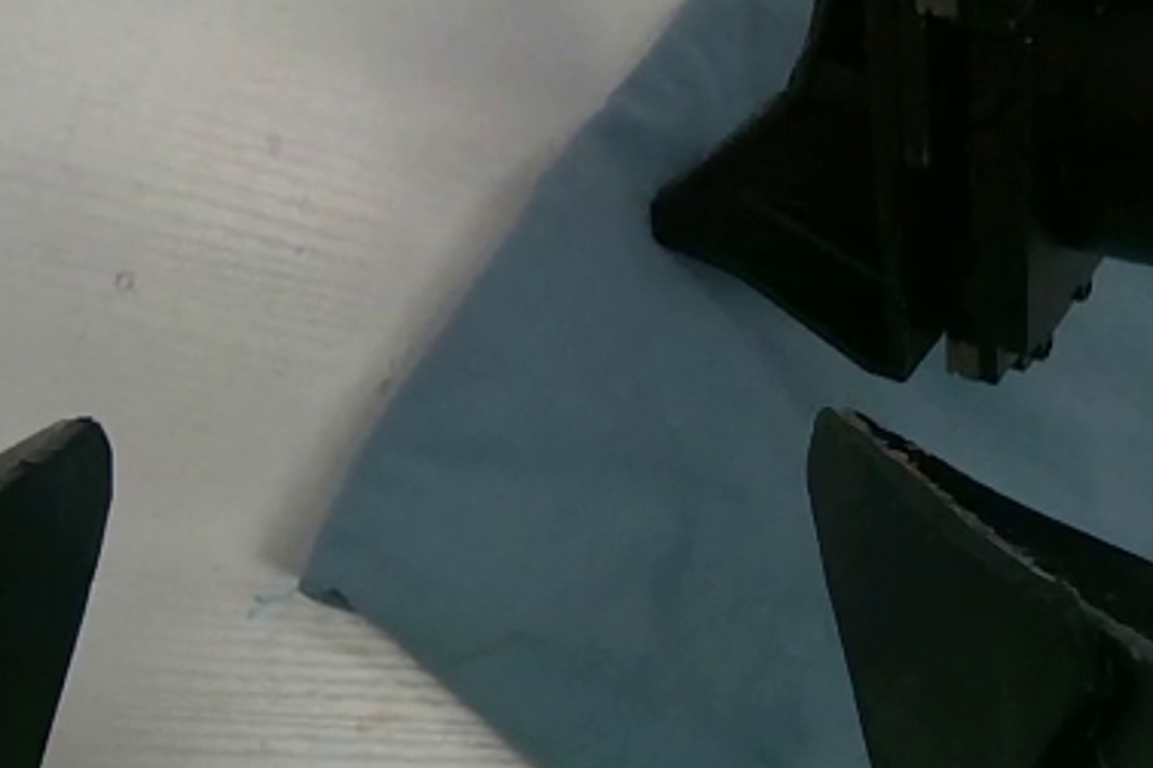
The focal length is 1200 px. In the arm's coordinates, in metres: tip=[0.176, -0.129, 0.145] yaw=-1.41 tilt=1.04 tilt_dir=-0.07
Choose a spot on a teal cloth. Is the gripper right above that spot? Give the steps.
Teal cloth: pixel (570, 521)
Where the gripper would land: (261, 437)
Error right in the picture ≈ 0.077 m
Error up in the picture ≈ -0.020 m
Picture right, in the arm's axes = (cos(yaw), sin(yaw)) = (cos(-1.41), sin(-1.41)) = (0.160, -0.987)
Picture up, in the arm's axes = (-sin(yaw), cos(yaw)) = (0.987, 0.160)
Move = error right * picture right + error up * picture up = 0.077 * (0.160, -0.987) + (-0.020) * (0.987, 0.160) = (-0.007, -0.079) m
New position = tip + move = (0.176, -0.129) + (-0.007, -0.079) = (0.169, -0.208) m
Length of the move = sqrt((-0.007)^2 + (-0.079)^2) = 0.079 m
Lined up (within 0.02 m)? 0.079 >= 0.02, so no
